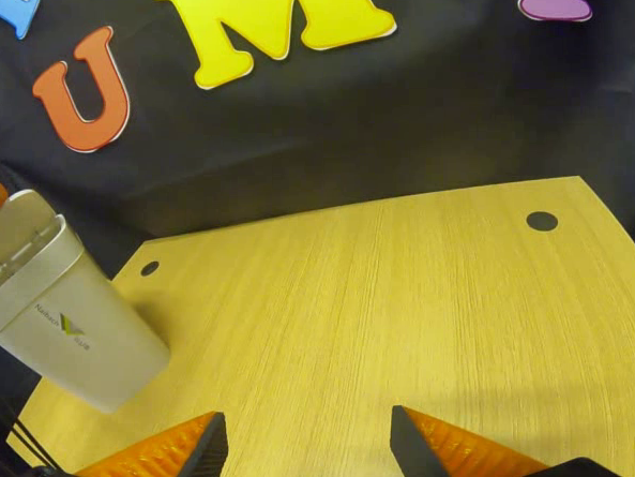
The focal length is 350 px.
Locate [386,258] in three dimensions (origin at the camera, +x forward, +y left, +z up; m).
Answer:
(0.538, -0.109, -0.036)

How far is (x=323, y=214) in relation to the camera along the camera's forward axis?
0.715 meters

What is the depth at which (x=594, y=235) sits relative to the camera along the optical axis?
0.419m

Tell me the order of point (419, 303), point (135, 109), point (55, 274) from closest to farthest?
point (55, 274)
point (419, 303)
point (135, 109)

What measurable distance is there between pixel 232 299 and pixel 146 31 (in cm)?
61.5

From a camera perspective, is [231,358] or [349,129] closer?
[231,358]

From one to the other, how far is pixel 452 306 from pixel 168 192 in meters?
0.648

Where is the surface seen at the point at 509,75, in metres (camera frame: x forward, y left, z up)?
(0.449, -0.317, 0.314)

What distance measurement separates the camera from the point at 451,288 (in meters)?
0.443

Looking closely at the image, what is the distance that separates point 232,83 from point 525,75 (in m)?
0.504

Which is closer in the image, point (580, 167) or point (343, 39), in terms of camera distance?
point (343, 39)

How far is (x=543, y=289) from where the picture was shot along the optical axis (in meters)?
0.381

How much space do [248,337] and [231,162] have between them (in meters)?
0.390

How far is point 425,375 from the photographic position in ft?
1.135

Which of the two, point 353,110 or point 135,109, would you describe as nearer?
point 353,110

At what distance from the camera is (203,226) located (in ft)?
2.650

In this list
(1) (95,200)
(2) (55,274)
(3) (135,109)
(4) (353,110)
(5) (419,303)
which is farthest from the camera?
(1) (95,200)

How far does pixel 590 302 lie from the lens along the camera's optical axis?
332mm

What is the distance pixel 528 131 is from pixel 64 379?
88.6 centimetres

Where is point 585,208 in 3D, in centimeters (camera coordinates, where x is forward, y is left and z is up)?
(47.4, -47.3, 7.2)

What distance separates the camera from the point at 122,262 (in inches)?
36.93

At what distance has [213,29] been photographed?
47.7 cm

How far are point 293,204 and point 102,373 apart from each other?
1.696ft
